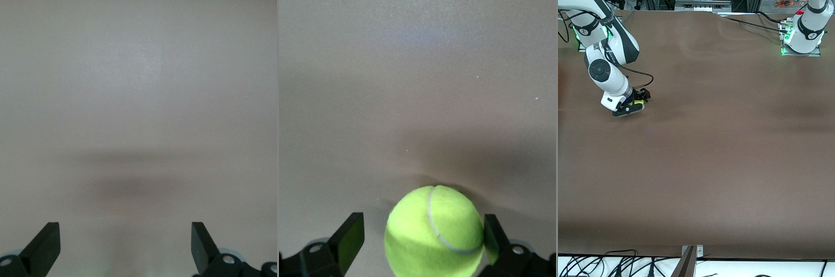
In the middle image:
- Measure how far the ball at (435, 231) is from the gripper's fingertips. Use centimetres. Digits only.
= 4.0
